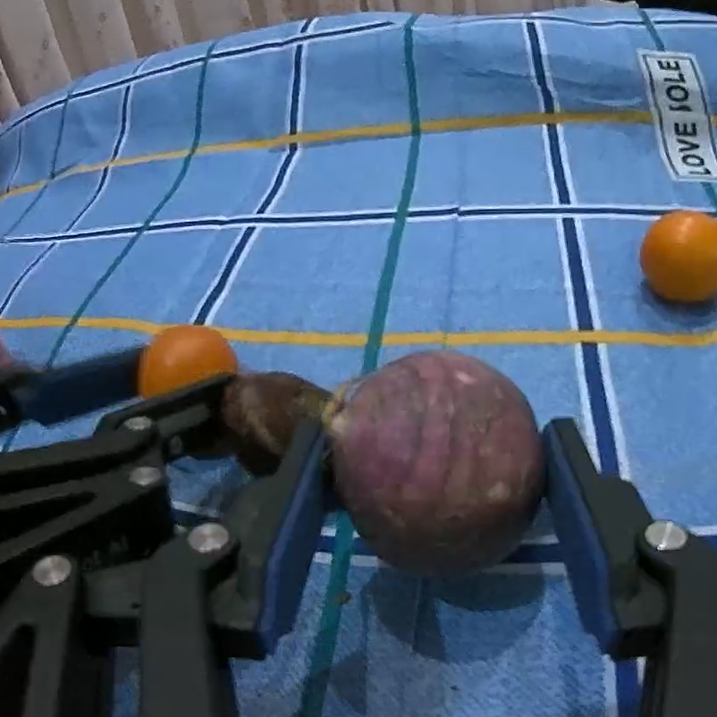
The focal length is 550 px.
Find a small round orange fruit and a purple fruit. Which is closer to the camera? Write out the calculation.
Small round orange fruit: at (690, 253), depth ~ 18.0 cm
Purple fruit: at (437, 463), depth ~ 9.6 cm
Compare the depths: 9.6 < 18.0
Closer to the camera: purple fruit
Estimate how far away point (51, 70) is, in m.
0.811
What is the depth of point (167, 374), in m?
0.160
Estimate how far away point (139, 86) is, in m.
0.360
